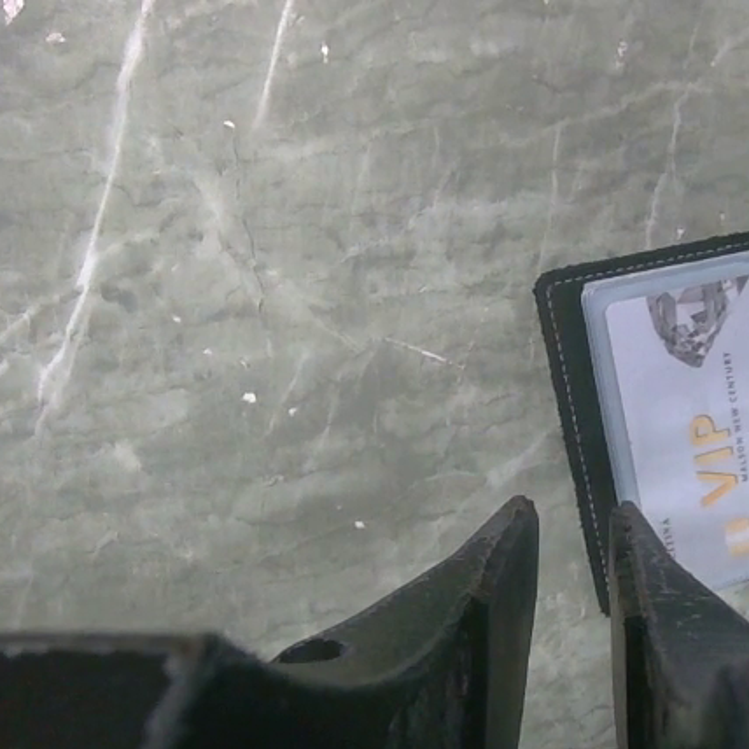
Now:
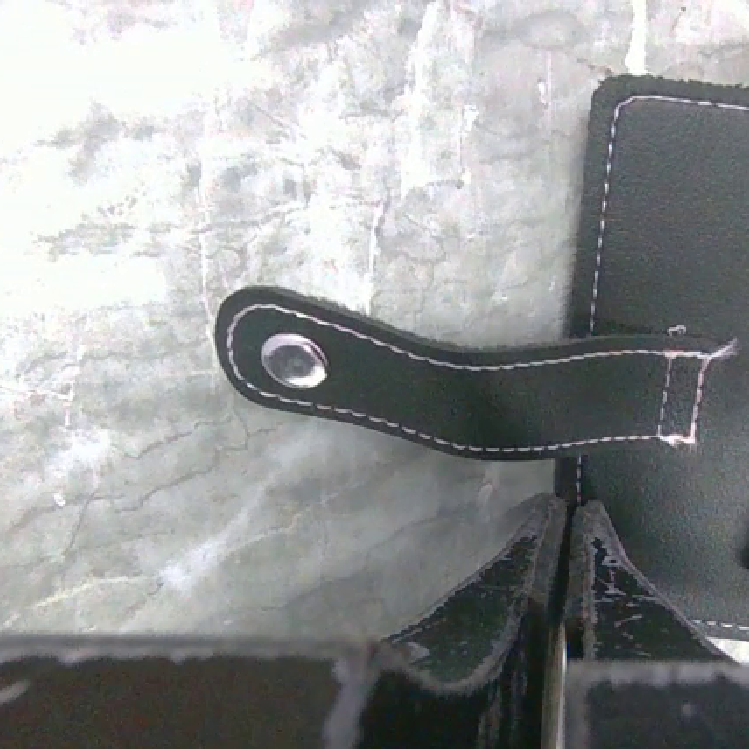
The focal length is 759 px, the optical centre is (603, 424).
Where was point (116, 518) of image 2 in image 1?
[471, 437]
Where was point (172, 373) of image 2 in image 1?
[510, 360]
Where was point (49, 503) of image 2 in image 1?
[443, 422]
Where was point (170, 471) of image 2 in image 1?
[500, 415]
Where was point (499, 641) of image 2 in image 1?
on the gripper
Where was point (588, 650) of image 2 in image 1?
on the gripper
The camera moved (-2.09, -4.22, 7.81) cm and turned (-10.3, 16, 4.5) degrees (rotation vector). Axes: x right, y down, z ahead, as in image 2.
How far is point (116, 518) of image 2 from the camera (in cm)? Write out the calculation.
In image 1: (471, 437)
Lens distortion: small
With the camera's turn undone = (471, 437) rotated by (10.3, -16, -4.5) degrees = (227, 314)
Parallax in y = 314 - 518 = -204 px
Pixels from centre = 314 - 424 = -110 px
Depth = (focal length · move down - pixels from centre · move ahead) / parallax = (759 · (-4.22) - (-110) · 7.81) / (-204) = (-3202.98 - (-859.1)) / (-204) = -2343.88 / (-204) = 11.5 cm
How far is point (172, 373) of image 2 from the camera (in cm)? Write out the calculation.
In image 1: (510, 360)
Lens distortion: small
With the camera's turn undone = (510, 360) rotated by (10.3, -16, -4.5) degrees = (262, 225)
Parallax in y = 225 - 373 = -148 px
Pixels from centre = 225 - 424 = -199 px
Depth = (focal length · move down - pixels from centre · move ahead) / parallax = (759 · (-4.22) - (-199) · 7.81) / (-148) = (-3202.98 - (-1554.19)) / (-148) = -1648.79 / (-148) = 11.1 cm
